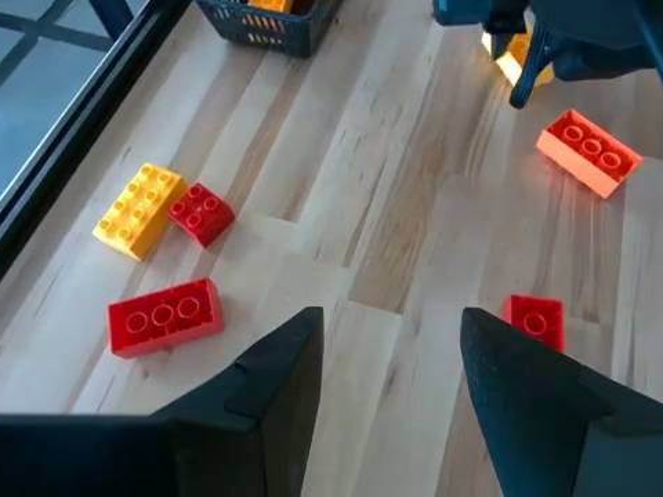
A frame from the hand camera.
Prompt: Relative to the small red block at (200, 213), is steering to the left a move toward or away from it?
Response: Toward.

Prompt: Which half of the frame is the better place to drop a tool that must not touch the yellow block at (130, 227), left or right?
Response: Right.

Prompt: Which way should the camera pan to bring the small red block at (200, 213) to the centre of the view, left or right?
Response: Left.

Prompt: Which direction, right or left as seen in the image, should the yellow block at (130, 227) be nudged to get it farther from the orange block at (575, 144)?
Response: Left.

